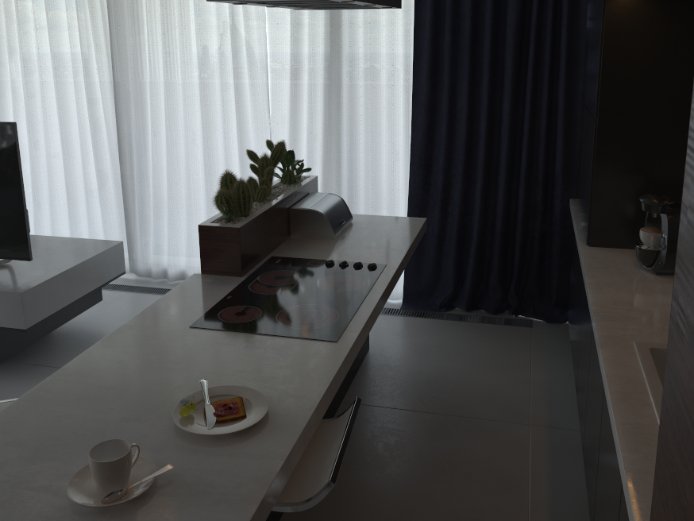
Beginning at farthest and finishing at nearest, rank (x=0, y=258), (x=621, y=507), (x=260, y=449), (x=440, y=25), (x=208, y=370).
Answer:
(x=440, y=25) → (x=0, y=258) → (x=208, y=370) → (x=621, y=507) → (x=260, y=449)

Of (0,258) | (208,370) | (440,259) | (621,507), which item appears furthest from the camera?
(440,259)

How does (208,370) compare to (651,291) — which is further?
(651,291)

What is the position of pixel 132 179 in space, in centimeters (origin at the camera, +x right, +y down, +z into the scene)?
(-148, -56, 483)

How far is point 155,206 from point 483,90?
7.69 feet

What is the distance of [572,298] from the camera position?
3841mm

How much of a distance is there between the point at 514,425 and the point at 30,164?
376 cm

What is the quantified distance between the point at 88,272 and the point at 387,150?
1874 millimetres

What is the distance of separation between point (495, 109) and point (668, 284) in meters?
1.72

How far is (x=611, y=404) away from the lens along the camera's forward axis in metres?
1.84

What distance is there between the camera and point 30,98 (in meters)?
4.82

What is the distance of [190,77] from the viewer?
4.48m

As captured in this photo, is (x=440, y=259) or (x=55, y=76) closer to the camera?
(x=440, y=259)

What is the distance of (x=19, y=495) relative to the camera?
5.03 feet

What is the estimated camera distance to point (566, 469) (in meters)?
2.86

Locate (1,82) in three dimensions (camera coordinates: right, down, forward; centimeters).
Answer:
(-242, -125, 484)

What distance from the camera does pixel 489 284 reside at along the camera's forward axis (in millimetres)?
4312

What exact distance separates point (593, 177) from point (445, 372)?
1.26 meters

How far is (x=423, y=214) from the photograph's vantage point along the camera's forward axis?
4309 mm

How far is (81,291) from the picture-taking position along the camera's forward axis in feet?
12.6

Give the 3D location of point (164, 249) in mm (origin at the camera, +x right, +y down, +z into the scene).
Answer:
(-1275, -78, 4940)

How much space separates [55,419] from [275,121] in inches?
114

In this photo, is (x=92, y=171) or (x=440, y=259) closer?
(x=440, y=259)
